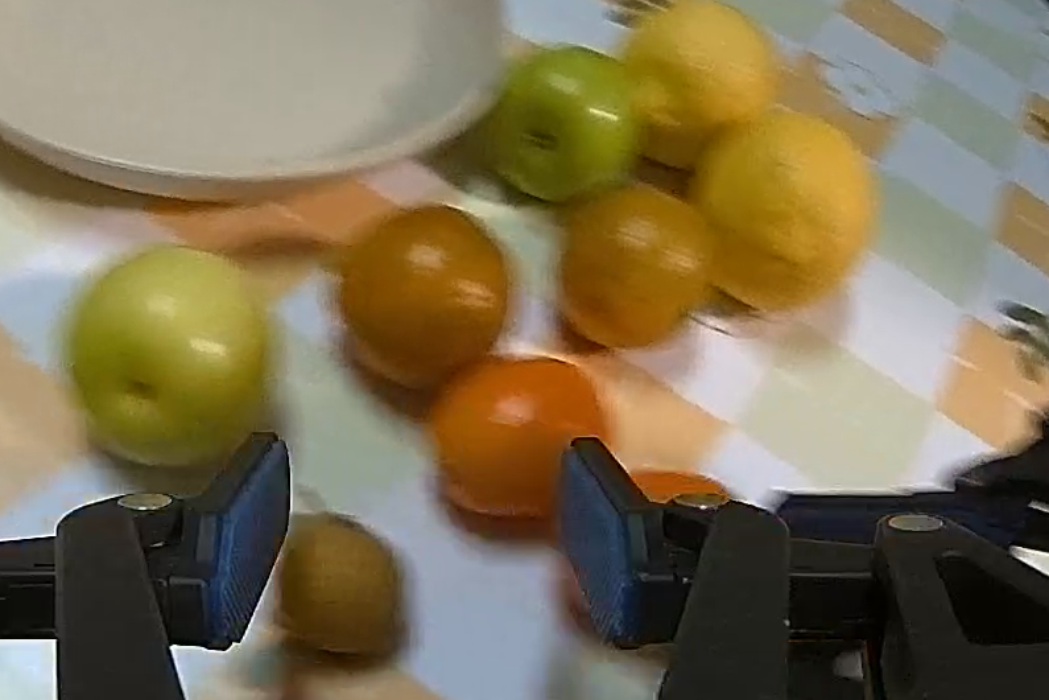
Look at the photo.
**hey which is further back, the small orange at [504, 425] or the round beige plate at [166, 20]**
Depth comparison of the small orange at [504, 425] and the round beige plate at [166, 20]: the farther is the round beige plate.

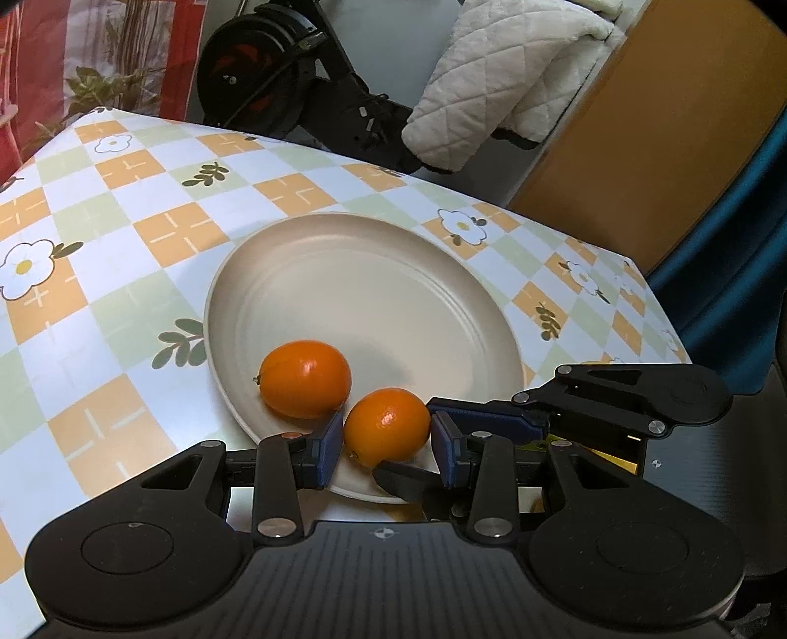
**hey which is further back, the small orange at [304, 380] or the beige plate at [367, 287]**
Depth comparison of the small orange at [304, 380] and the beige plate at [367, 287]: the farther is the beige plate.

